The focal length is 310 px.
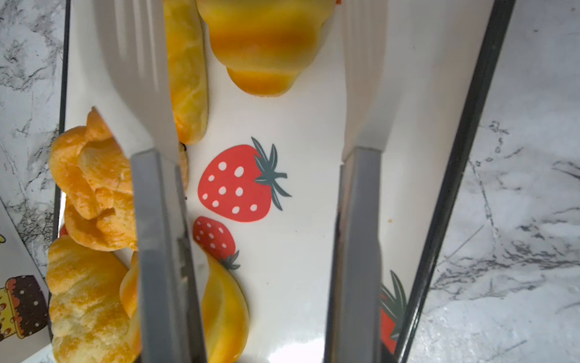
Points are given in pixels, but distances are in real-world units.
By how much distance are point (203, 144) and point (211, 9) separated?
88 millimetres

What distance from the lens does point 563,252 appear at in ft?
0.500

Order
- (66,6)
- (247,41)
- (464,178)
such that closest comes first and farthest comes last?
(247,41) < (464,178) < (66,6)

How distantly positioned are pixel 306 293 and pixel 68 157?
16.2 centimetres

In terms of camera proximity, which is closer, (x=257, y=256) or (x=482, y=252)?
(x=482, y=252)

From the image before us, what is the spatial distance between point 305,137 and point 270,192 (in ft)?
0.126

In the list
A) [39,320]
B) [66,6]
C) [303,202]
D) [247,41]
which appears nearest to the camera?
[247,41]

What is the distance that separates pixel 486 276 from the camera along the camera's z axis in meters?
0.165

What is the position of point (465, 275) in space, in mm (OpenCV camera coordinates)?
(87, 43, 168)

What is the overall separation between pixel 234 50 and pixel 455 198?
11.8cm

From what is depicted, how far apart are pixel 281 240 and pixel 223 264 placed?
0.156 ft

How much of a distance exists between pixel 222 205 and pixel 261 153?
0.044m

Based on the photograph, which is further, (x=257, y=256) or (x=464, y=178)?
(x=257, y=256)

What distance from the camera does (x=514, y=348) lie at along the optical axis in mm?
167

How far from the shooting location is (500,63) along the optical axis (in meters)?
0.146

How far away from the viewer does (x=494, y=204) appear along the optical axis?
15.7cm

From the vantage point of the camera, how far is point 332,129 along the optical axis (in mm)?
172

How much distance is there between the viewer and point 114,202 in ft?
0.577

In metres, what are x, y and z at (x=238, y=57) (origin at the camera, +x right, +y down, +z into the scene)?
(-0.024, -0.053, 0.137)

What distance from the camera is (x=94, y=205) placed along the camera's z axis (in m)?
0.191

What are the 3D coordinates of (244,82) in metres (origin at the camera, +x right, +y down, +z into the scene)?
(-0.024, -0.047, 0.152)

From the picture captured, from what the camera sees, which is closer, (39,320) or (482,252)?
(482,252)

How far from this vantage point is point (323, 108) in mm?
172
